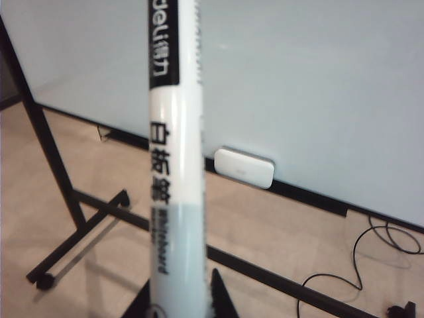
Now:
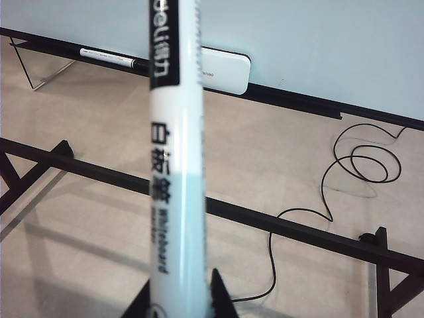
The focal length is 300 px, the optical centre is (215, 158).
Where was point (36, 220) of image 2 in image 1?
[95, 258]
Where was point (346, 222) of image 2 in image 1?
[377, 292]
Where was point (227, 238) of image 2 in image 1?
[257, 295]
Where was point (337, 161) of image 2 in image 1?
[372, 228]
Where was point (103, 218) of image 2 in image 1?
[149, 262]
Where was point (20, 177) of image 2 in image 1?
[86, 220]
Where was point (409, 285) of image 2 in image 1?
out of view
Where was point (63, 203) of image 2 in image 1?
[117, 245]
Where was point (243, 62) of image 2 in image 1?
[268, 164]
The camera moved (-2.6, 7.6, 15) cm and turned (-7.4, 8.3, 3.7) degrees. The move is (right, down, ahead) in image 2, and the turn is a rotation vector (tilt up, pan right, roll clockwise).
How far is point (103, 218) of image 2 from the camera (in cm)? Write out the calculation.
Match in image 1: (149, 262)
Lens distortion: small
With the camera's turn undone = (149, 262) rotated by (7.4, -8.3, -3.7) degrees = (111, 229)
Shift in y = 229 - 218 = 11 px
Pixels from centre = 229 - 158 = 71 px
Depth = (focal length * move down - pixels from centre * move ahead) / shift = (300 * 7.6 - 71 * 15) / 11 = (2280 - 1065) / 11 = 1215 / 11 = 110.5 cm
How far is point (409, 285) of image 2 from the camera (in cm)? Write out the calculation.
Match in image 1: out of view, so can't triangulate
Depth by eye ≈ 70.9 cm
